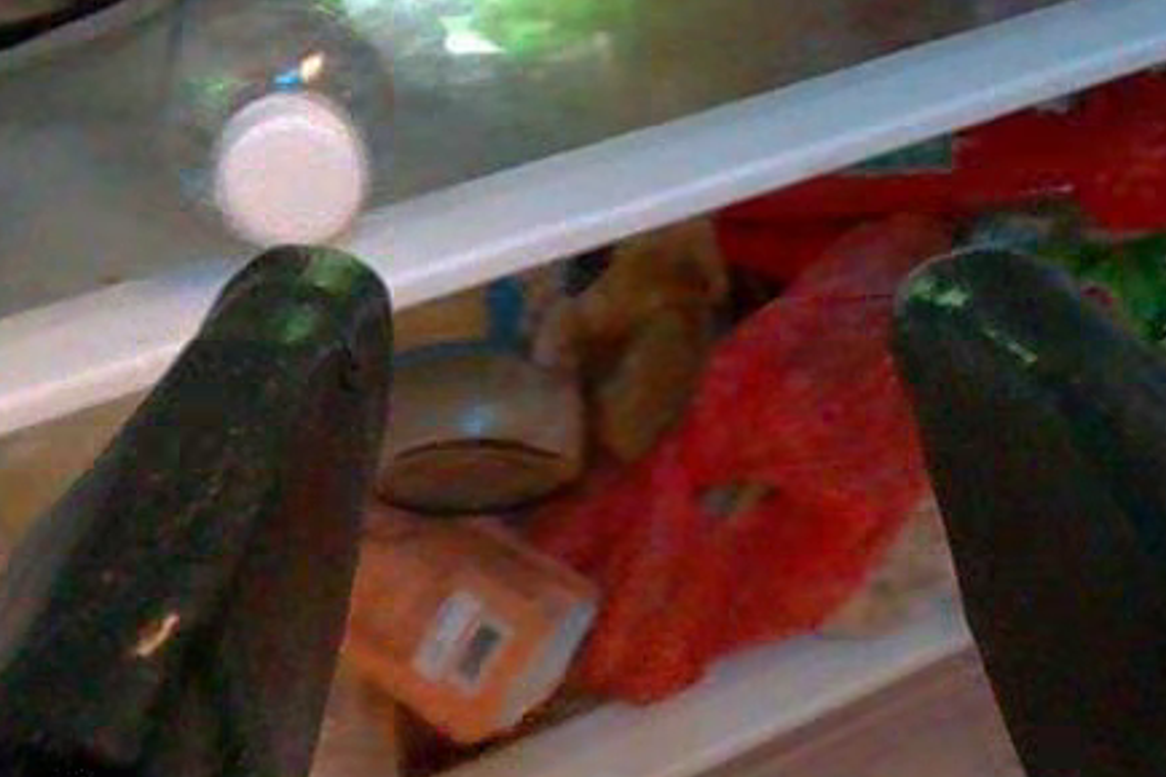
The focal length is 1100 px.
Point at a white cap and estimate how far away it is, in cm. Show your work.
Location: (288, 159)
Edges: (215, 168), (368, 168)
Apparent size = 368 − 215 = 153 px
True size ≈ 3.0 cm
Distance from the camera = focal length × true size ÷ apparent size = 1100 × 3.0 ÷ 153 = 21.6 cm
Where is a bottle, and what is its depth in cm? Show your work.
Location: (277, 87)
Edges: (170, 85), (390, 85)
Apparent size = 390 − 170 = 220 px
True size ≈ 5.0 cm
Distance from the camera = focal length × true size ÷ apparent size = 1100 × 5.0 ÷ 220 = 25.0 cm
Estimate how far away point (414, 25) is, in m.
0.40
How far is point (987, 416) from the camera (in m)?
0.09
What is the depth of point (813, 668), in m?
0.36
